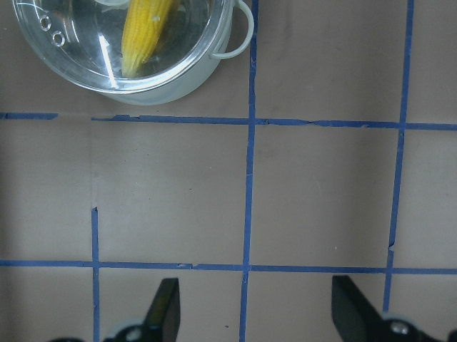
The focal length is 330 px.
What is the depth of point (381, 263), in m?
0.541
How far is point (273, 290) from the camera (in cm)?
54.5
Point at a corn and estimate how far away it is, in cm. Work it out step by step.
Position in the image: (146, 29)
Opposite edges: (124, 27), (158, 41)
Span in pixels = √((158 − 124)² + (41 − 27)²) = 37 px
Real span ≈ 4.4 cm
Distance = focal length × real span / span in pixels = 330 × 4.4 / 37 = 39.2 cm
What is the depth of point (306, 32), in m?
0.499
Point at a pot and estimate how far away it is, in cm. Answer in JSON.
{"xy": [208, 71], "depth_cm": 44.1}
